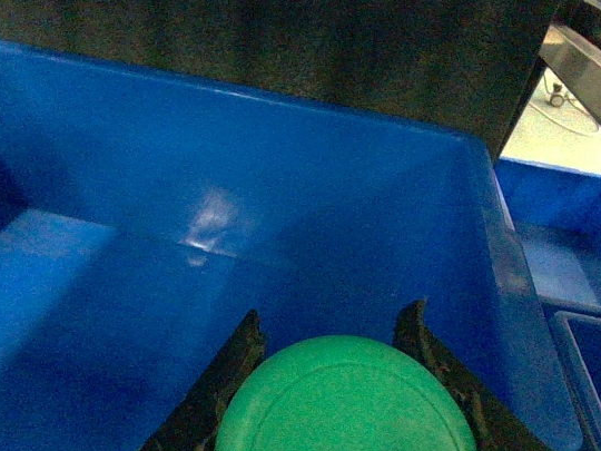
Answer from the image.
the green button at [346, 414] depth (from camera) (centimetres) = 6.8
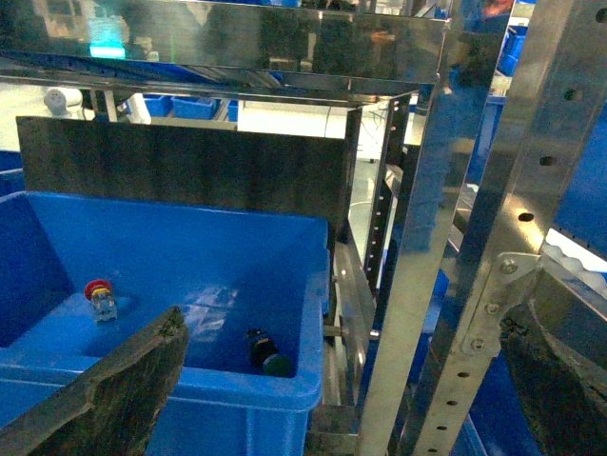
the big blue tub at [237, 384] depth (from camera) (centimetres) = 24.1
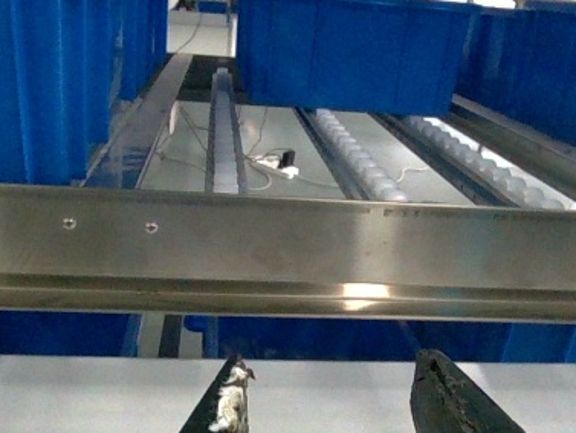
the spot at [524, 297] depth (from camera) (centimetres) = 50.0
